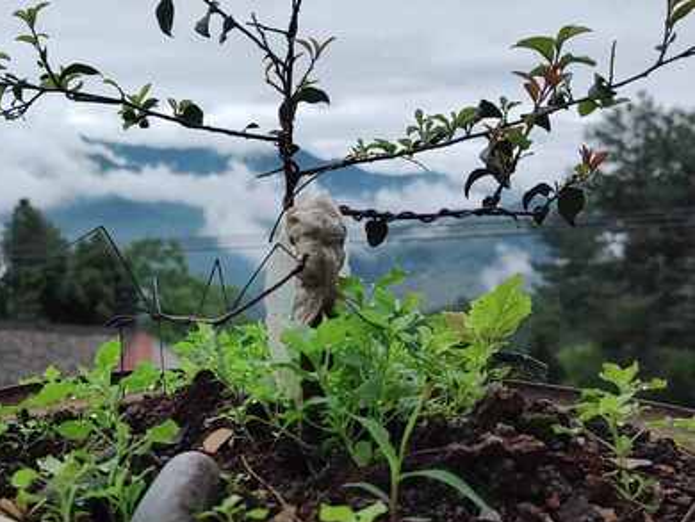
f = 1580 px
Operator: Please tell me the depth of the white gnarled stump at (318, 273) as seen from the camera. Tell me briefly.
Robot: Looks like 1.22 meters.
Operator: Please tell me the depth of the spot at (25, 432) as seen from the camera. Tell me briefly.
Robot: 1.32 meters from the camera.
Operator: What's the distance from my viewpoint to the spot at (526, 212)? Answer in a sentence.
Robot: Its depth is about 1.30 meters.
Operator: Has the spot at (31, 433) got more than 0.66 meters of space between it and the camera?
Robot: Yes.
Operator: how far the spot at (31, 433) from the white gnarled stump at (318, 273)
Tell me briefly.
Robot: About 0.29 meters apart.
